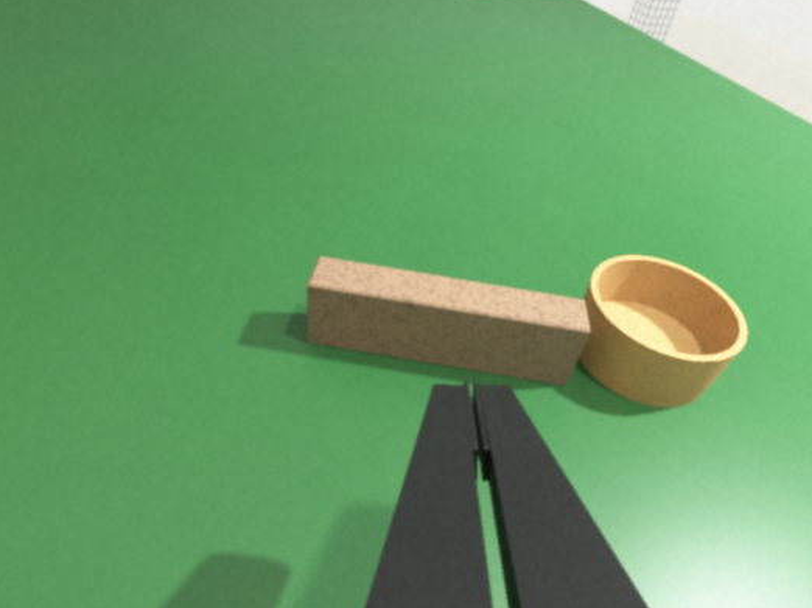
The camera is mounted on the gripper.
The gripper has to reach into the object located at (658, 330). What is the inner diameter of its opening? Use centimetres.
About 5.7 cm.
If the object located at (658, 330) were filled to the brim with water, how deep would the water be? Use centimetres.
About 2.5 cm.
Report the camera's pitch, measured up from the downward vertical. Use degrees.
About 47°.
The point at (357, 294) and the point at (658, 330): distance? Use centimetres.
About 14.0 cm.
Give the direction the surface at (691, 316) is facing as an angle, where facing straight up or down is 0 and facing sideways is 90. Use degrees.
About 86°.
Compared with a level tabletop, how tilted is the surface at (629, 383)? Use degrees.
About 86°.
